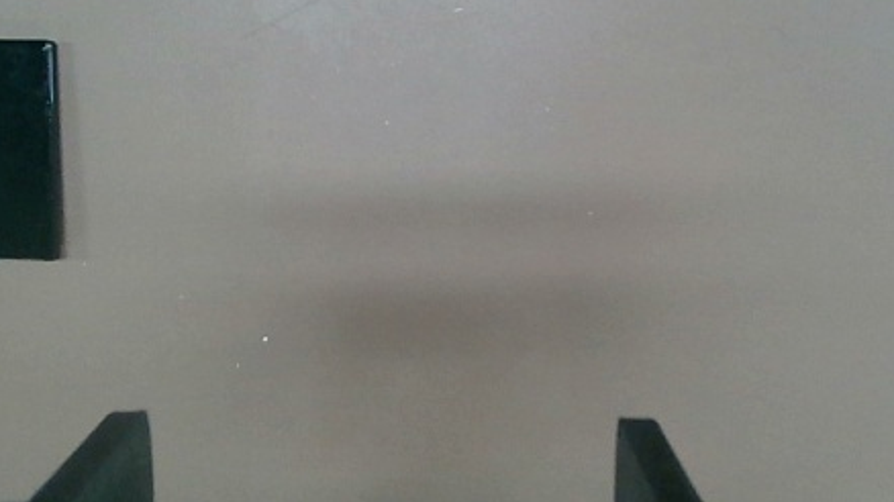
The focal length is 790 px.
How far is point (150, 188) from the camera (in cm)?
56.8
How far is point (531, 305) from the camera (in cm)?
58.4
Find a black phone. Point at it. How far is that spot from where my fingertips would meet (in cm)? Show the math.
Where the fingertips would meet: pixel (392, 435), depth ≈ 16.4 cm
Black phone: pixel (1, 78), depth ≈ 54.9 cm
Forward = object depth - fingertip depth = 54.9 - 16.4 = 38.5 cm
Right of the fingertips ≈ -29.9 cm
Down from the fingertips ≈ -10.8 cm
Distance = √(forward² + right² + down²) = √(38.5² + (-29.9)² + (-10.8)²) = 49.9 cm
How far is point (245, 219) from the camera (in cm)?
57.2
